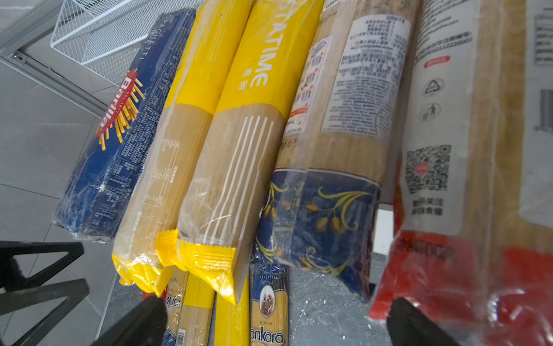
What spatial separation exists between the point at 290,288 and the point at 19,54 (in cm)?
85.0

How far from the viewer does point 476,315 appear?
89 millimetres

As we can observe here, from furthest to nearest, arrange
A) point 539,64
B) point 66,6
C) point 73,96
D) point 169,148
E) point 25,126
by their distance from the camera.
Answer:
1. point 73,96
2. point 25,126
3. point 66,6
4. point 169,148
5. point 539,64

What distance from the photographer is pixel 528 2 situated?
0.119 meters

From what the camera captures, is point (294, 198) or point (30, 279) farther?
point (30, 279)

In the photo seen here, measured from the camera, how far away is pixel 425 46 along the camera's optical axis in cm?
14.5

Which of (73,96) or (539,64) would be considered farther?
(73,96)

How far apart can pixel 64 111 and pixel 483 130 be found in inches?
36.88

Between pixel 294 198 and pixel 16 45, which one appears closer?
pixel 294 198

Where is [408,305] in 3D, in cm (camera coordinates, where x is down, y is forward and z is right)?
(4.4, 8.2, 4.7)

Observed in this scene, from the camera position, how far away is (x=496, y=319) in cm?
8.6

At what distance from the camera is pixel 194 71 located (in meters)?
0.217

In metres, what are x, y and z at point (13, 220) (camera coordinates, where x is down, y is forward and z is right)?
(0.111, 0.582, -0.661)

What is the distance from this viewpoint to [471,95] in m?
0.115

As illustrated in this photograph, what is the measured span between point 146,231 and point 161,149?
0.064 metres

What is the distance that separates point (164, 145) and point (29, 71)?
72.3cm

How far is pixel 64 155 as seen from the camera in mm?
681

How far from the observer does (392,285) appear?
11.4 cm

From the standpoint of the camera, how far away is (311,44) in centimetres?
19.9

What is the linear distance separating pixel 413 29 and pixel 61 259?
0.417 meters

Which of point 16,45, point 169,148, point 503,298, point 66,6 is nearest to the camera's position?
point 503,298

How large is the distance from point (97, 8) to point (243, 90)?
0.442m

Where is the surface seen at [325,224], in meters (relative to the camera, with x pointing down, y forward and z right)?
(0.026, 0.123, 0.026)
